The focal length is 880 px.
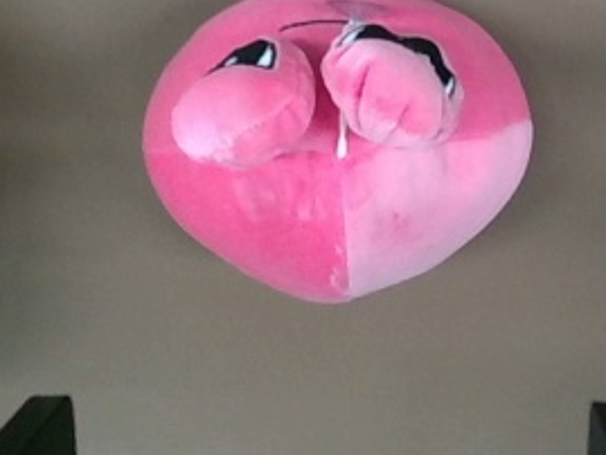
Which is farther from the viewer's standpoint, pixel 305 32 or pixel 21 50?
pixel 21 50

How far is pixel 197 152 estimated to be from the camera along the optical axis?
1.059 ft

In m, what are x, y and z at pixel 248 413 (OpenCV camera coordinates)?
(-0.033, 0.117, 0.587)

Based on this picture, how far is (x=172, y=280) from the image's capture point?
552 millimetres

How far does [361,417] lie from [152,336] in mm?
143

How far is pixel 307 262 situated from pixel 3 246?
24.4 cm

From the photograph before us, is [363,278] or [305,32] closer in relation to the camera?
[305,32]

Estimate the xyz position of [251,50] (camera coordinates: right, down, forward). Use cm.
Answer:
(-1.9, -6.7, 32.6)

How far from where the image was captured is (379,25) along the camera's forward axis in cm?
33.7

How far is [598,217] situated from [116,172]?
0.940 feet

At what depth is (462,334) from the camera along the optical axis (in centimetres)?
55.0

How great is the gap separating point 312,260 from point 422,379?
209mm

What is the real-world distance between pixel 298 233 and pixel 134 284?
0.669 ft

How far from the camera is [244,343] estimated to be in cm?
56.6

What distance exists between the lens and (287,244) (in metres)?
0.387

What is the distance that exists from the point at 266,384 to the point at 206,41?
10.10 inches

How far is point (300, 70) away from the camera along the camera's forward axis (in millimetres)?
321

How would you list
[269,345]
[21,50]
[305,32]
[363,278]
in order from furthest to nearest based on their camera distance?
[269,345], [21,50], [363,278], [305,32]

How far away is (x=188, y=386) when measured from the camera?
58.2 centimetres

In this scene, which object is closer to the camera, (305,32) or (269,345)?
(305,32)

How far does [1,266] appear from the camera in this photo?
0.558m

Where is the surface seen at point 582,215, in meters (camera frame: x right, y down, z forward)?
(0.167, -0.007, 0.510)

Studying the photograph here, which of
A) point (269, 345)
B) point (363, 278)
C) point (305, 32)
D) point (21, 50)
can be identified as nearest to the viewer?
point (305, 32)
